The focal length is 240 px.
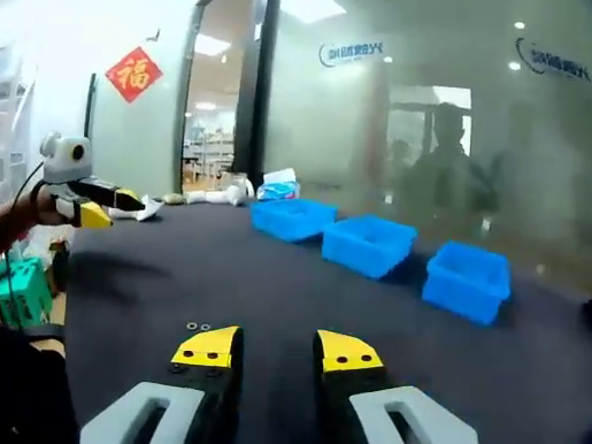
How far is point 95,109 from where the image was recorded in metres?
1.105

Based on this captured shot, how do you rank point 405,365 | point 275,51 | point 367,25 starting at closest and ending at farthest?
point 405,365 < point 367,25 < point 275,51

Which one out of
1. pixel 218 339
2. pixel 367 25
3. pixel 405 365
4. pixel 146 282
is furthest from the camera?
pixel 367 25

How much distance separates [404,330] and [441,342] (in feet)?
0.152

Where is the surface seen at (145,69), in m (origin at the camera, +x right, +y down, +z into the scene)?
(-1.061, -1.096, 1.239)

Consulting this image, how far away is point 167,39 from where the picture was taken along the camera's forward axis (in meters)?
1.254

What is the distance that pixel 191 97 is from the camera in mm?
1530

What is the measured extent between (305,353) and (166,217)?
47.4 cm

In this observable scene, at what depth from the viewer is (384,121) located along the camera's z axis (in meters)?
0.607

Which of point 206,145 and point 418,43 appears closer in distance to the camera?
point 418,43

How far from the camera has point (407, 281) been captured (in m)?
0.335

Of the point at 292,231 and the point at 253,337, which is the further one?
the point at 292,231

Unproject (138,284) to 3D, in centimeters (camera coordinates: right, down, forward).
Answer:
(-19.0, 7.8, 24.4)

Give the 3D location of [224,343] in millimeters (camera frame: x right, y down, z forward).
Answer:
(-28, 49, 86)

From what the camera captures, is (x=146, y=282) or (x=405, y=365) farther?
(x=146, y=282)

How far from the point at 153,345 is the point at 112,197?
0.740ft

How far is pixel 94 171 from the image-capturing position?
1239 mm

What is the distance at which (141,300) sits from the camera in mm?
218

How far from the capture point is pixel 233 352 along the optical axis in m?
0.086

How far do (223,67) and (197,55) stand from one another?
1.351ft

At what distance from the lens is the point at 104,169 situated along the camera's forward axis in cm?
128.2

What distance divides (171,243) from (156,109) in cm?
154.0

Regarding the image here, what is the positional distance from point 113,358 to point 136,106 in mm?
1778
